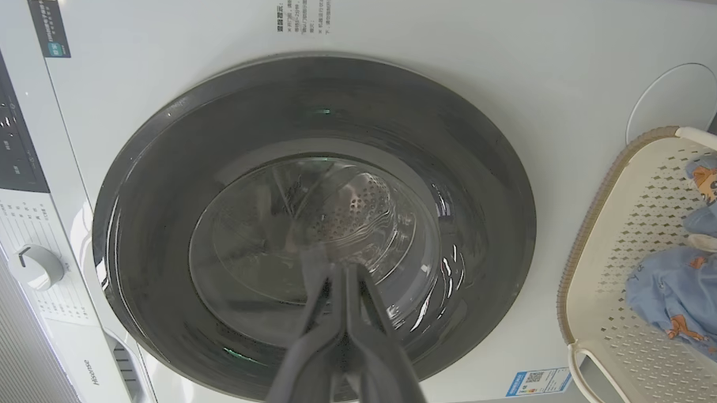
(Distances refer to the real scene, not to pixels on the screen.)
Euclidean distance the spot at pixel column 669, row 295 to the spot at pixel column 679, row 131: 0.162m
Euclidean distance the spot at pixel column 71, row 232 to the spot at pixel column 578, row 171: 0.544m
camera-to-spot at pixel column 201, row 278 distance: 0.439m
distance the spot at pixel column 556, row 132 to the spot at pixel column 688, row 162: 0.139m
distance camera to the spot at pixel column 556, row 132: 0.408m
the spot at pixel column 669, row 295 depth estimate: 0.393m
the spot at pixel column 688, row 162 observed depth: 0.410m
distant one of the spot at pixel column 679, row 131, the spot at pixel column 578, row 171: the spot at pixel column 578, row 171
